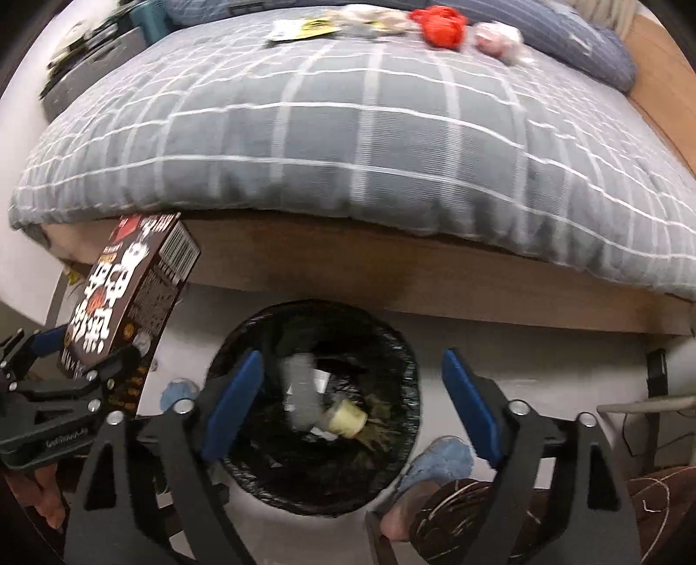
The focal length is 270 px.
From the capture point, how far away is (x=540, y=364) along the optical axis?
1.837 ft

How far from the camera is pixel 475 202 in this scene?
0.14m

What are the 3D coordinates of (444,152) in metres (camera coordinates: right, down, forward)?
(0.049, -0.071, 0.128)

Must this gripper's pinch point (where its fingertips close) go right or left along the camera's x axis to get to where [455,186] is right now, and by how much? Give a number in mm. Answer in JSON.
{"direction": "right", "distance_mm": 55}

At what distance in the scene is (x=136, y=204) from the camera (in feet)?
0.52

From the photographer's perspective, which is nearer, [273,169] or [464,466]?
[273,169]

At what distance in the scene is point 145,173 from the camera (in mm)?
140

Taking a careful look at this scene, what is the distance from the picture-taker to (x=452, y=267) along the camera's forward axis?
230 millimetres

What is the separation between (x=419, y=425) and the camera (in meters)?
0.29

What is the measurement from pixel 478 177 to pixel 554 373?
69.9cm

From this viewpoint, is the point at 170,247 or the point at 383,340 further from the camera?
the point at 383,340

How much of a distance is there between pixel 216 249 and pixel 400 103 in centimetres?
22.9

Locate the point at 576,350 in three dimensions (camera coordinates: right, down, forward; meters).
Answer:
(0.656, 0.198, 0.571)

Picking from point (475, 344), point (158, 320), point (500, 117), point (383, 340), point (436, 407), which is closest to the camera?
point (500, 117)

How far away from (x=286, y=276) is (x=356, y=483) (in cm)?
27.4

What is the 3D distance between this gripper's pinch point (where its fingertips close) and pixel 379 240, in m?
0.11

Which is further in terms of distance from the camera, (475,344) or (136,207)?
(475,344)

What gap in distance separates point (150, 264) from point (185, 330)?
55.4 centimetres

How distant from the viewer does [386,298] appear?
0.32m

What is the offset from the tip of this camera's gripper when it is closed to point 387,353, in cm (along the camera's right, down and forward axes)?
(4.1, 5.2, 20.2)

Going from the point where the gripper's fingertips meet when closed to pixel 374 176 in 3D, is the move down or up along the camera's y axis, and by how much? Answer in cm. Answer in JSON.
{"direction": "up", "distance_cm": 9.5}

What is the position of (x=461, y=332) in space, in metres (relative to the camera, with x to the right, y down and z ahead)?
(0.256, 0.117, 0.600)

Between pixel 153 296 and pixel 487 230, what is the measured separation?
224 mm

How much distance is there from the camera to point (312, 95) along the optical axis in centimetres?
12.9

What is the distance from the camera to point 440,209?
14.5 centimetres

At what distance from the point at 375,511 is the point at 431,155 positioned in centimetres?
62.1

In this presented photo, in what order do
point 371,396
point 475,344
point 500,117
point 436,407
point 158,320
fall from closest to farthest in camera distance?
point 500,117
point 158,320
point 371,396
point 436,407
point 475,344
